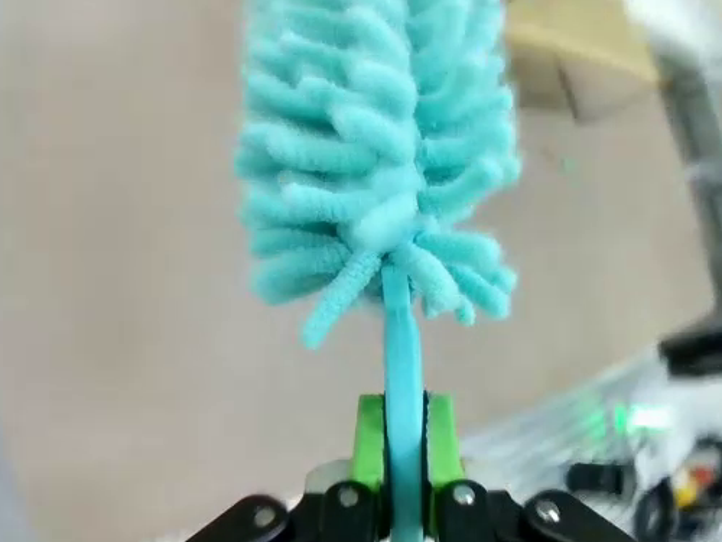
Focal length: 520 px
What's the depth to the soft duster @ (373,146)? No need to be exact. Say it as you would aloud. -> twelve centimetres
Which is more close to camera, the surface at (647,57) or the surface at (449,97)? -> the surface at (449,97)
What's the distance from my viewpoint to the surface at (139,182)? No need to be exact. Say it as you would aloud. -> forty-two centimetres
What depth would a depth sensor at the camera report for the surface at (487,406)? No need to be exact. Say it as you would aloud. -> fifty-six centimetres
